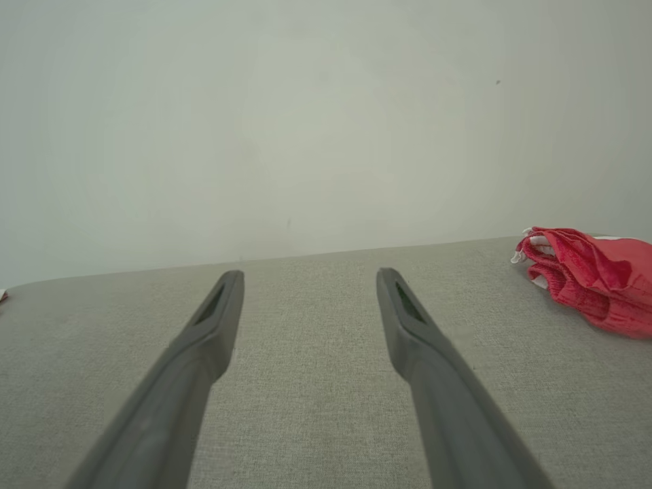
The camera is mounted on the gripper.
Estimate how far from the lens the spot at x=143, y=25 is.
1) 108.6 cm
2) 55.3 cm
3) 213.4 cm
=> 2)
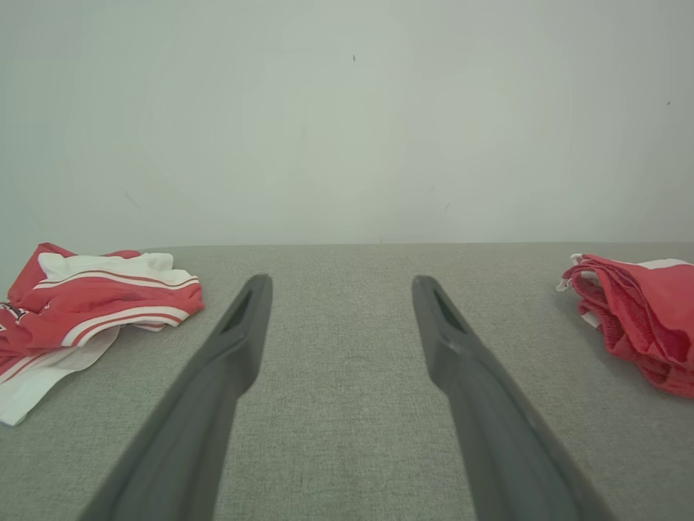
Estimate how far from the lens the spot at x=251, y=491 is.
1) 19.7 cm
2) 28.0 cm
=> 1)
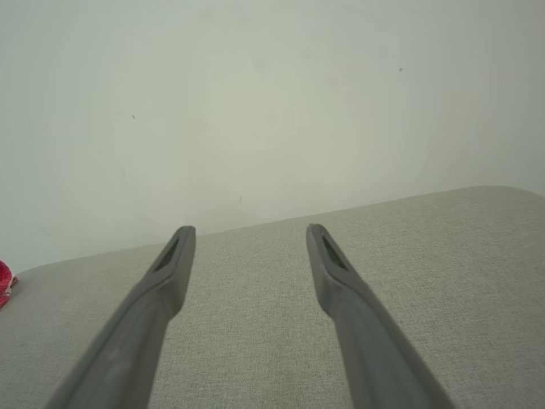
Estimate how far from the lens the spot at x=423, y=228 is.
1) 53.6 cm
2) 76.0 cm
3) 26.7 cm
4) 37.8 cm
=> 4)
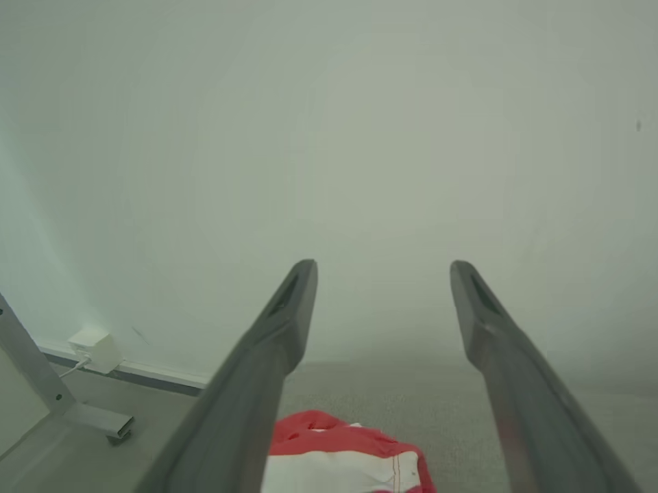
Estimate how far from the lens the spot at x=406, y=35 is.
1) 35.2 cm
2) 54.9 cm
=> 1)
